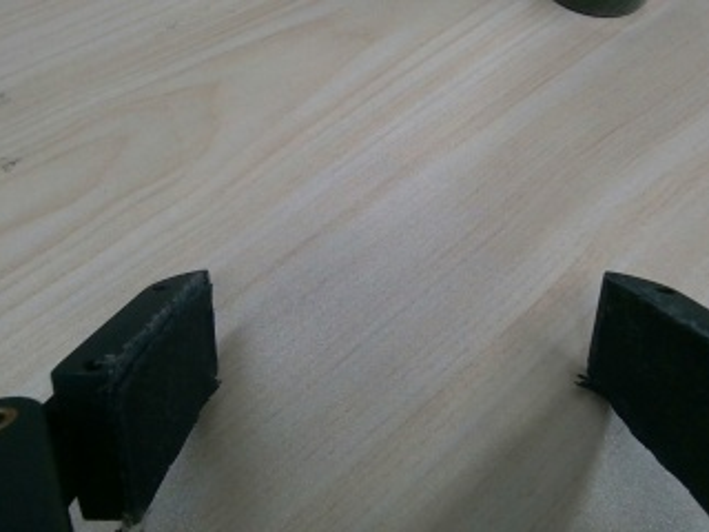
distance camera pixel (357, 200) 126 millimeters
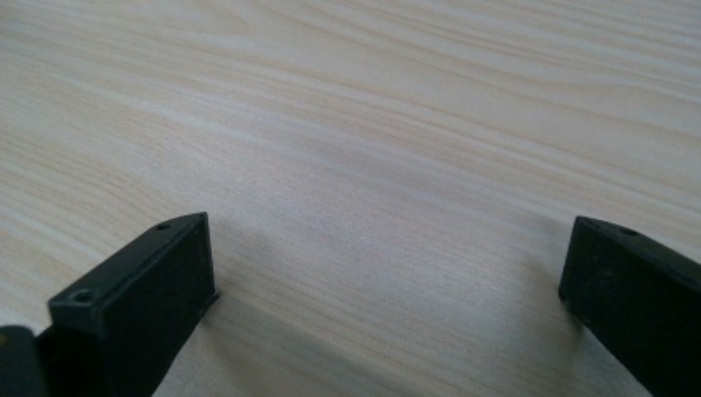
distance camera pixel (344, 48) 139 millimeters
